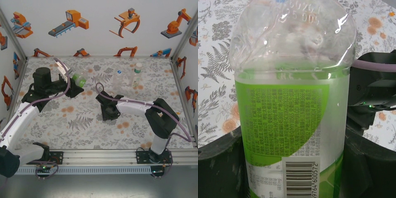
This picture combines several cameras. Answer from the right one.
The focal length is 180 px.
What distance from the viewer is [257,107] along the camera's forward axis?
0.073 meters

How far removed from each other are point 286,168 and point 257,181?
0.017 metres

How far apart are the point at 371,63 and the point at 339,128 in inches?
5.27

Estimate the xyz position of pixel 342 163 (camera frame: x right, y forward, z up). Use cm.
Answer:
(2.3, 9.1, -3.2)

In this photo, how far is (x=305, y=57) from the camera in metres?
0.068

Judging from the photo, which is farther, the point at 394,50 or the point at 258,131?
the point at 394,50

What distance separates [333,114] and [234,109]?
364 mm

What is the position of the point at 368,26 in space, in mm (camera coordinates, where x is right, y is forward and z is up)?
(232, 582, 235)

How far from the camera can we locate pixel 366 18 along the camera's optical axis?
59.4cm

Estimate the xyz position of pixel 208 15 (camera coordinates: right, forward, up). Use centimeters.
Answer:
(-25.0, 49.5, 23.7)

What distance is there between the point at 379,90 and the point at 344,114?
151mm

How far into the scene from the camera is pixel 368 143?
0.087 metres

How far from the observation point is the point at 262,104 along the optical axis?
0.072 m

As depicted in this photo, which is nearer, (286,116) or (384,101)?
(286,116)

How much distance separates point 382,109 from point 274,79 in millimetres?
264

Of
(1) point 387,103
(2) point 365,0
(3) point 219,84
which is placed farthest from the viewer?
(2) point 365,0

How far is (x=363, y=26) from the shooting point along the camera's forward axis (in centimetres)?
57.7

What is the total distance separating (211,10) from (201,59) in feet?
0.554

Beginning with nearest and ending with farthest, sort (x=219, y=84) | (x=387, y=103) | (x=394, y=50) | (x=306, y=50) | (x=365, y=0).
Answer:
(x=306, y=50) → (x=394, y=50) → (x=387, y=103) → (x=219, y=84) → (x=365, y=0)

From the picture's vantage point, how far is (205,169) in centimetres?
5.8

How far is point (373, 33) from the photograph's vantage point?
57.1 centimetres

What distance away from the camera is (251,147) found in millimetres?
81

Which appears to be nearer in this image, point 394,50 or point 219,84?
point 394,50
